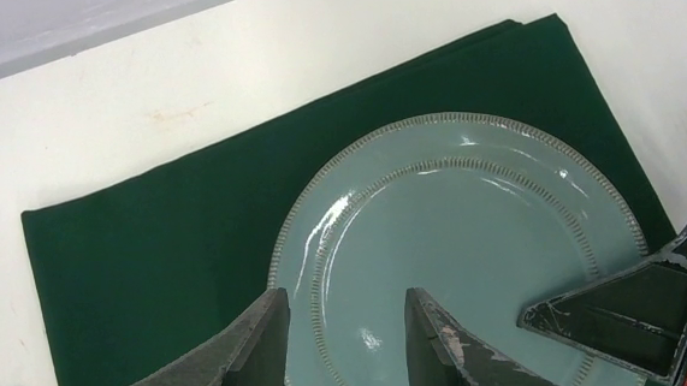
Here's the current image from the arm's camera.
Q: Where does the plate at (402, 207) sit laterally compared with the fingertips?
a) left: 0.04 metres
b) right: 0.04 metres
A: b) right: 0.04 metres
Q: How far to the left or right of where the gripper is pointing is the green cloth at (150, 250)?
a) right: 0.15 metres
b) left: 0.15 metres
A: b) left: 0.15 metres
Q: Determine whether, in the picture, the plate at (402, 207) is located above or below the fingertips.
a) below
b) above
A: b) above
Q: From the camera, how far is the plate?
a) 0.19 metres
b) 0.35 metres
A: b) 0.35 metres
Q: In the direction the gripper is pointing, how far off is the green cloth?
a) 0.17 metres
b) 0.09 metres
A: a) 0.17 metres
